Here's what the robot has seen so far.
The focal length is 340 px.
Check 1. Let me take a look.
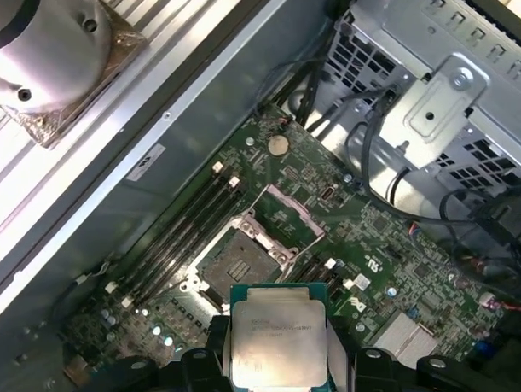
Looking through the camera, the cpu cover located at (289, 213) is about 324 mm away.
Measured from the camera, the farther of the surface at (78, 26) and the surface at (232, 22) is the surface at (78, 26).
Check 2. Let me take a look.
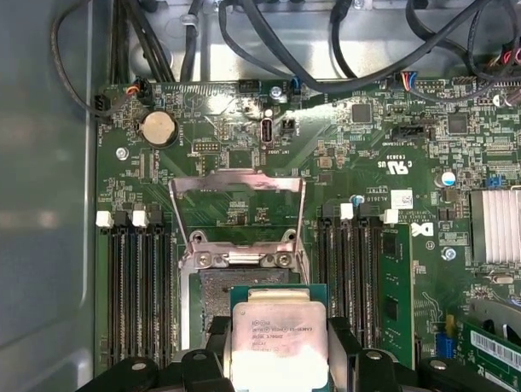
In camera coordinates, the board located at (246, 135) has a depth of 206 mm.
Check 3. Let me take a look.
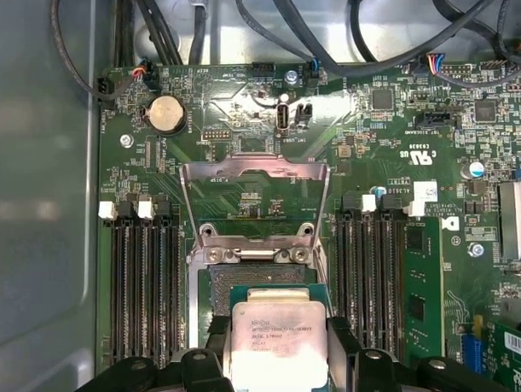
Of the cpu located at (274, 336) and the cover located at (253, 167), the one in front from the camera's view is the cpu.
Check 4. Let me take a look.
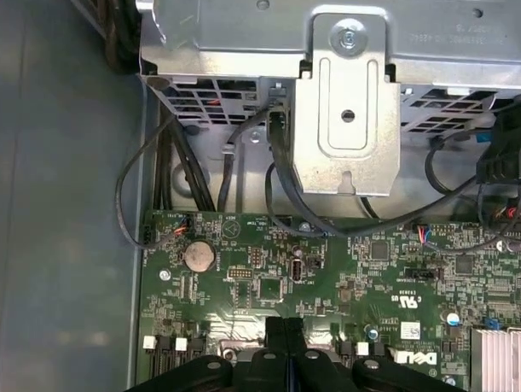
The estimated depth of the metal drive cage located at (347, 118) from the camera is 157 mm.
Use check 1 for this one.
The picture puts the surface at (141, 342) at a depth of 316 mm.
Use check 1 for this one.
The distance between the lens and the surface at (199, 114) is 214 mm.
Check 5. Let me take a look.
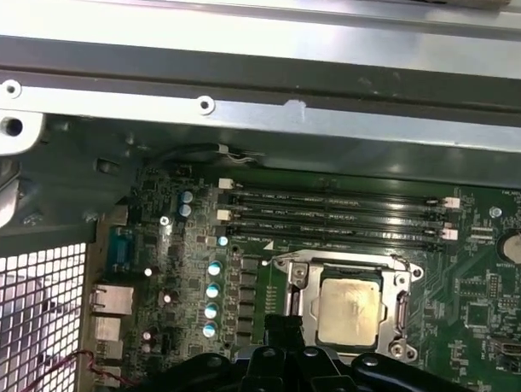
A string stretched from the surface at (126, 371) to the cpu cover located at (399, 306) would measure 188 mm.
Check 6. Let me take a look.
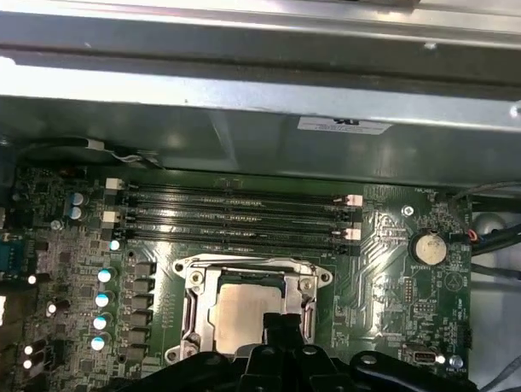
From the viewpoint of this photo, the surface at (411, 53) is 75 mm away.
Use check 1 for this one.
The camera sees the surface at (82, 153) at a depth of 355 mm.
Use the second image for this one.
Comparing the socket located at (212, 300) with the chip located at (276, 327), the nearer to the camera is the chip.
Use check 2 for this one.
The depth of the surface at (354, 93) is 207 mm.
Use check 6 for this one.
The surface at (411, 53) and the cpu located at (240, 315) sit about 175 mm from each other.
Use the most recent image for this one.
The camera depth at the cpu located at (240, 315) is 207 mm.
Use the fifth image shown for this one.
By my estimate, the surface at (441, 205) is 221 mm from the camera.
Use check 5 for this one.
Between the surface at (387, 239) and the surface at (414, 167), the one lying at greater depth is the surface at (387, 239).
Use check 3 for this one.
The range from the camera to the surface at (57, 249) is 158 mm.
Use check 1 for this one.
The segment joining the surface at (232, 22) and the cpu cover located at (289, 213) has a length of 185 mm.
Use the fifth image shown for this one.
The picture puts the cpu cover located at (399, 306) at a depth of 225 mm.
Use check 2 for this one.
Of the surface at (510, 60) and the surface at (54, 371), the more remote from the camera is the surface at (510, 60).
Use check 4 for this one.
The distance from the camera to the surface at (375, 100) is 154 mm.
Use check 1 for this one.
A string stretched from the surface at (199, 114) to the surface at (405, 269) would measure 238 mm.
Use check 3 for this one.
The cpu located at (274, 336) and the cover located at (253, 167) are 89 mm apart.
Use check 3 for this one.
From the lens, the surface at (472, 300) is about 183 mm away.
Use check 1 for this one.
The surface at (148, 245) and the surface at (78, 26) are 212 mm apart.
